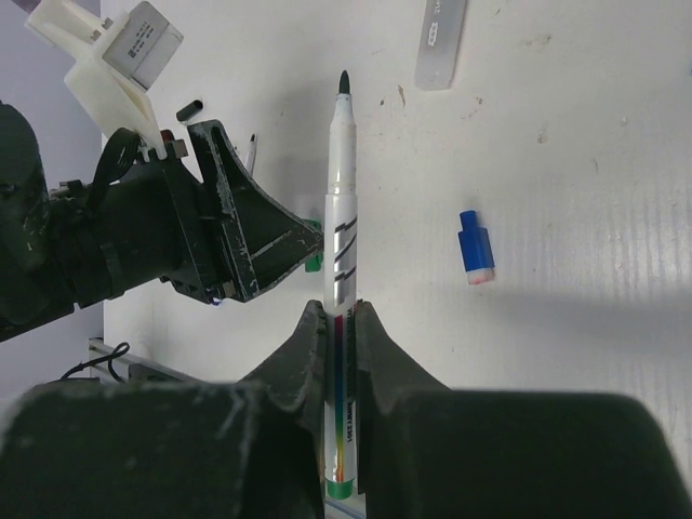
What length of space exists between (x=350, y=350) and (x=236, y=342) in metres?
0.31

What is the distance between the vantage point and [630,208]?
0.613ft

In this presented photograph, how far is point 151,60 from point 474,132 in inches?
6.83

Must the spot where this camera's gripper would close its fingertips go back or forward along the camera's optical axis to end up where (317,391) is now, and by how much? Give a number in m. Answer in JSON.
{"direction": "back", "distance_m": 0.076}

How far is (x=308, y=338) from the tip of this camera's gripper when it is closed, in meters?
0.04

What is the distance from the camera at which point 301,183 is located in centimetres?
34.3

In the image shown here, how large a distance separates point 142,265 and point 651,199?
245mm

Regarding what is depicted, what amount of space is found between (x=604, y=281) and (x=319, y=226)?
196mm

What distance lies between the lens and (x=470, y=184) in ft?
0.79

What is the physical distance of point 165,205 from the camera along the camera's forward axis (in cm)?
22.4

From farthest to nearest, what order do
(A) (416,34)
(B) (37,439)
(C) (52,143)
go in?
(C) (52,143)
(A) (416,34)
(B) (37,439)

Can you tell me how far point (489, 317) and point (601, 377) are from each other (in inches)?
2.37

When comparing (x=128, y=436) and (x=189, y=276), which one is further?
(x=189, y=276)

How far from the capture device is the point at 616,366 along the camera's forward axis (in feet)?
0.63

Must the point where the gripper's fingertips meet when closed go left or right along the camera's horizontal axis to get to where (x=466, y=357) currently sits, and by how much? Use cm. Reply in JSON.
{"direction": "right", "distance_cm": 7.0}

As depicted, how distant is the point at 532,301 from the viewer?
21.7cm

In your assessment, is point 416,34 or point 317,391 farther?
point 416,34

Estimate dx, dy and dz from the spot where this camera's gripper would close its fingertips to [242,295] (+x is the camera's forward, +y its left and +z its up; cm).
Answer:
(9.0, 5.8, -0.1)

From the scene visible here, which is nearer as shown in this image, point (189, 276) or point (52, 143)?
point (189, 276)

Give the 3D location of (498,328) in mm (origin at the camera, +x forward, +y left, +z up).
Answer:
(229, -83, -36)

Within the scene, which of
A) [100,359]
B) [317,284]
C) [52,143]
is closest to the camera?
[317,284]

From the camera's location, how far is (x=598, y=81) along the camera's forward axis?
0.20 m

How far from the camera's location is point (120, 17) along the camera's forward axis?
0.20 meters

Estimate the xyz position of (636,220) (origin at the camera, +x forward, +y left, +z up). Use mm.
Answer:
(186, -129, 19)

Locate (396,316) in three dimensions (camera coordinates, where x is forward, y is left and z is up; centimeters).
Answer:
(27.8, -3.2, -3.5)

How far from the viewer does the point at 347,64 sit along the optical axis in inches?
12.05

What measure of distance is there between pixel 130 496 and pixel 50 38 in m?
0.26
